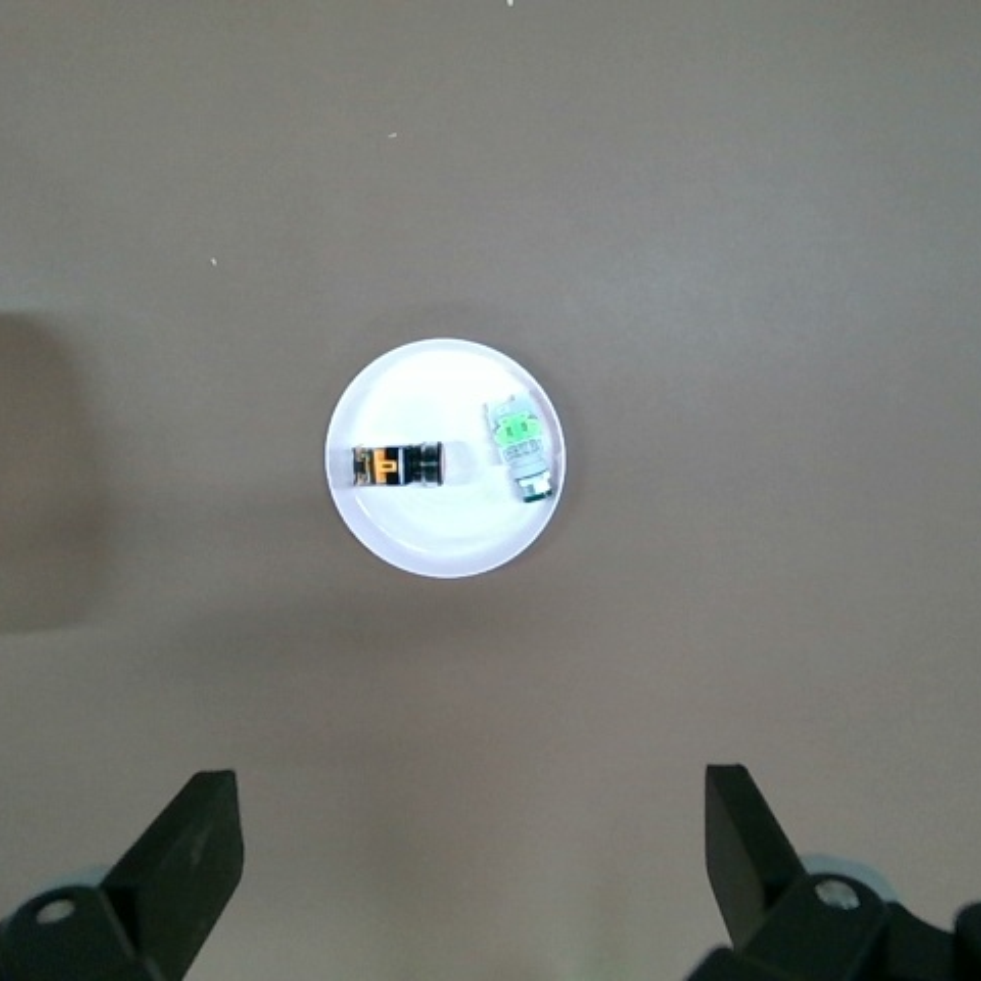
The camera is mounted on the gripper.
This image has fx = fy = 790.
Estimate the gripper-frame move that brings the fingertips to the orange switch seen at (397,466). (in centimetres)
left 7.9 cm, then up 3.0 cm, then forward 43.5 cm
